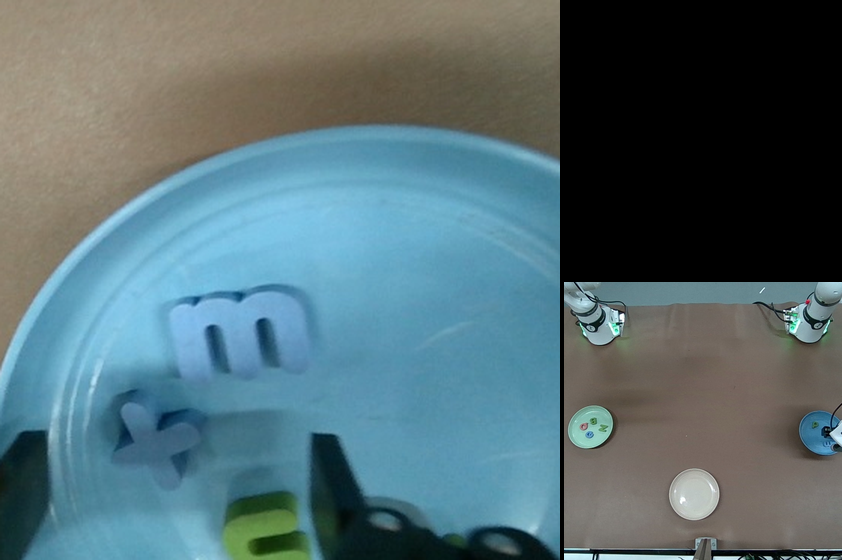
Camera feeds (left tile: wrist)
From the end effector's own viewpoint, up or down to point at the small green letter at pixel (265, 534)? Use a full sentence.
In image space, the end effector points at the small green letter at pixel (265, 534) after moving down.
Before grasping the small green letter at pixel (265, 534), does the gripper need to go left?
no
